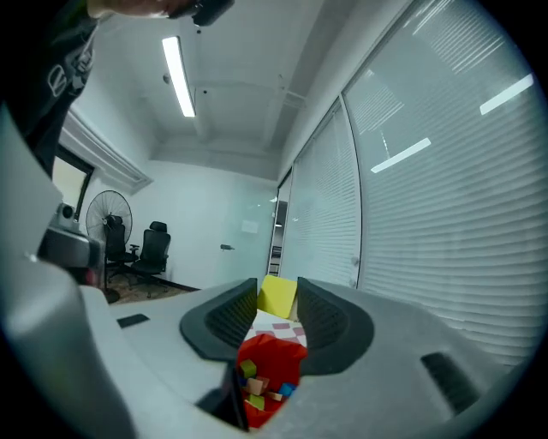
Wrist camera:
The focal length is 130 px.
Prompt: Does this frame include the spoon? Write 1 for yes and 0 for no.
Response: 0

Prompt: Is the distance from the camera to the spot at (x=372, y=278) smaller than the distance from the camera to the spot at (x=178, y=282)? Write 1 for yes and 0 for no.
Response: 1

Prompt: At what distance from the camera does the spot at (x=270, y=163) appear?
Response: 2.77 m.

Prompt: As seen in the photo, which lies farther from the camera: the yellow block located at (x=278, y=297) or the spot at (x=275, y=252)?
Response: The spot at (x=275, y=252).

